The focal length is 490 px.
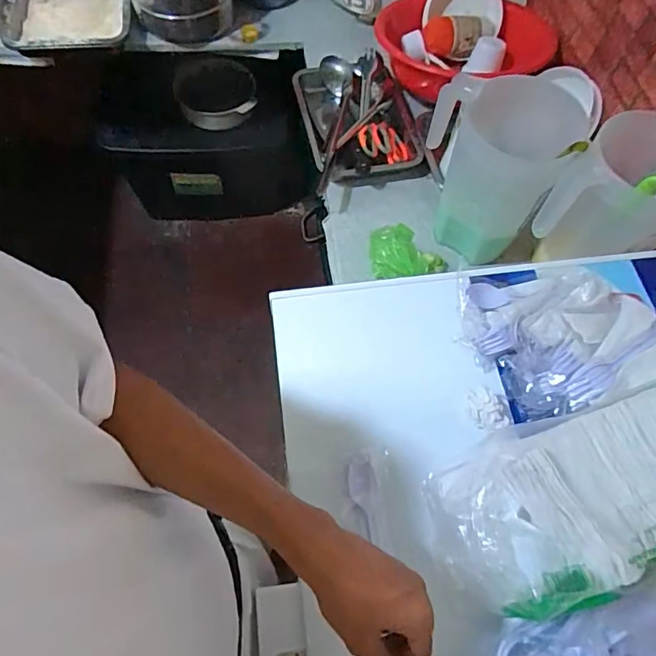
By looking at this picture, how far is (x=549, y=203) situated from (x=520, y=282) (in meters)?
0.14

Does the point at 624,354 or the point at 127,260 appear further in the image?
the point at 127,260

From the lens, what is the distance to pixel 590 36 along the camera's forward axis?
2.921 feet

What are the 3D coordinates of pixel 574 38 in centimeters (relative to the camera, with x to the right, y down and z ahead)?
(46.3, -54.5, 92.4)

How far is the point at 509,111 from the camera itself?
746mm

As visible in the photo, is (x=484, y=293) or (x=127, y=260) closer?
(x=484, y=293)

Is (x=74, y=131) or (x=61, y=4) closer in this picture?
(x=61, y=4)

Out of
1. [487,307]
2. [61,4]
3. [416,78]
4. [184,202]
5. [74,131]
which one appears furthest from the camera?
[184,202]

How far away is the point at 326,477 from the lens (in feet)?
1.76

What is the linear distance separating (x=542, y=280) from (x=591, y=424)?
0.25m

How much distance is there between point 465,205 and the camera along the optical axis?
0.81 metres

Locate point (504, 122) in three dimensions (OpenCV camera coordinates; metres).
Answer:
(0.272, -0.317, 0.759)

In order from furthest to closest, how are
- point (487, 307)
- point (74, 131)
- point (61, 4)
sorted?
point (74, 131), point (61, 4), point (487, 307)

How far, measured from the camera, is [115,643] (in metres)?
0.27

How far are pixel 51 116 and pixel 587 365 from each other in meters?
1.43

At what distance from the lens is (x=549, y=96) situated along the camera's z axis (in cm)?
70.4

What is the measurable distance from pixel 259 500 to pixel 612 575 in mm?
308

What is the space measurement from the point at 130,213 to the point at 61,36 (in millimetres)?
637

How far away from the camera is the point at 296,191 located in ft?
5.42

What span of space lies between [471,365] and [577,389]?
12.7 cm

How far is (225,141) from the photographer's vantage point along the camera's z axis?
1463mm

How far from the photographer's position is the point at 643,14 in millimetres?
786

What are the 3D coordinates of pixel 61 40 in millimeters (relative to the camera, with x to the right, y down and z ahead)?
(-577, -621, 1063)
